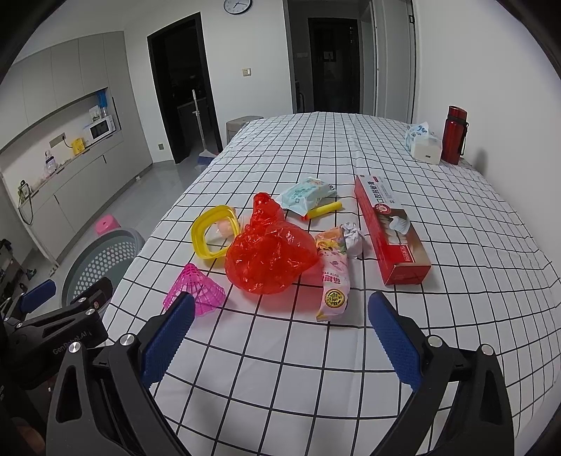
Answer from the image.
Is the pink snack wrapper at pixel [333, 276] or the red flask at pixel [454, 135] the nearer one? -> pink snack wrapper
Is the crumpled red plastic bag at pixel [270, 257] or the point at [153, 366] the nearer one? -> point at [153, 366]
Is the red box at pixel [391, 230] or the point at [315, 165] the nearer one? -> red box at pixel [391, 230]
